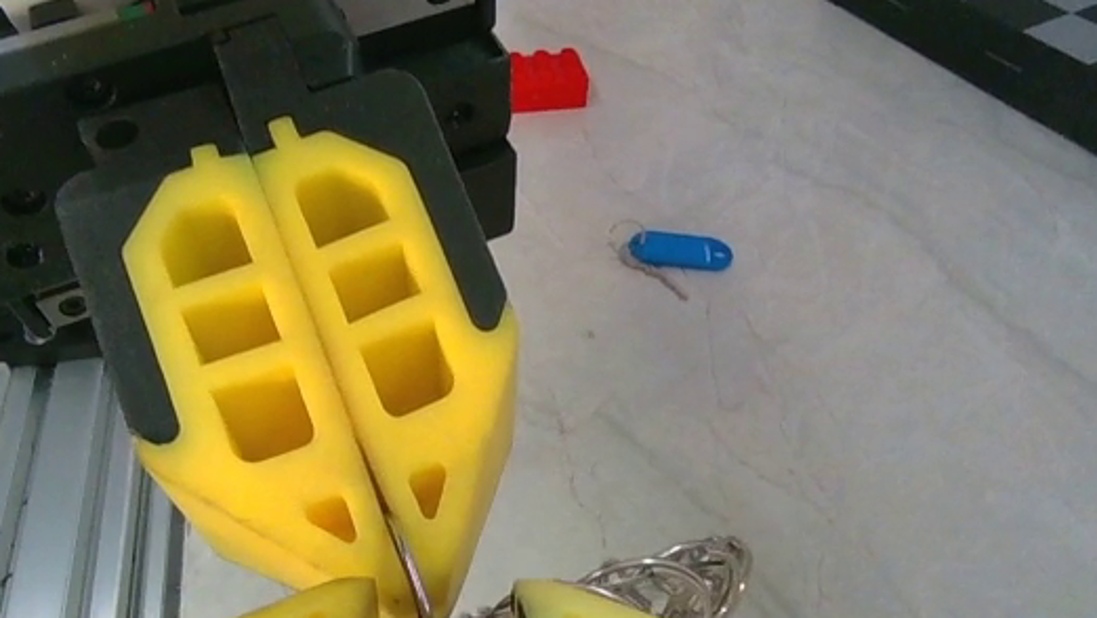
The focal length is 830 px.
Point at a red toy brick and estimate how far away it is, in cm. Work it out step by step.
Pixel: (549, 78)
Opposite edges: (547, 50), (551, 107)
Size in pixels = sqrt((551 - 547)**2 + (107 - 50)**2) = 57 px
Actual size ~ 3.3 cm
Depth = focal length * actual size / size in pixels = 830 * 3.3 / 57 = 48.1 cm
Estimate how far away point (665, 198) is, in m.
0.430
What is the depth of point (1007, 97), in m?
0.474
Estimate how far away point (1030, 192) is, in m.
0.425
